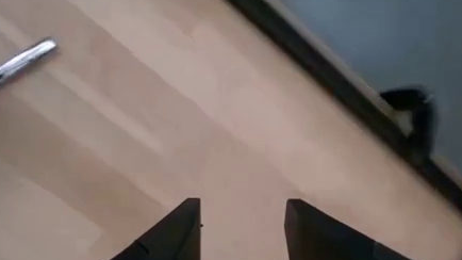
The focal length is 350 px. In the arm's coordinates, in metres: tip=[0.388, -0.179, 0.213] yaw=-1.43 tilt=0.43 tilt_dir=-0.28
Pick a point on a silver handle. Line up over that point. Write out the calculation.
Silver handle: pixel (9, 68)
Going straight down, the gripper lands at: (181, 186)
Error right in the picture ~ -0.149 m
Error up in the picture ~ 0.102 m
Picture right, in the arm's axes = (cos(yaw), sin(yaw)) = (cos(-1.43), sin(-1.43)) = (0.140, -0.990)
Picture up, in the arm's axes = (-sin(yaw), cos(yaw)) = (0.990, 0.140)
Move = error right * picture right + error up * picture up = -0.149 * (0.140, -0.990) + 0.102 * (0.990, 0.140) = (0.080, 0.162) m
Goal = tip + move = (0.388, -0.179) + (0.080, 0.162) = (0.468, -0.017) m
Length of the move = sqrt(0.080**2 + 0.162**2) = 0.181 m
Already lined up (within 0.02 m)? 0.181 >= 0.02, so no
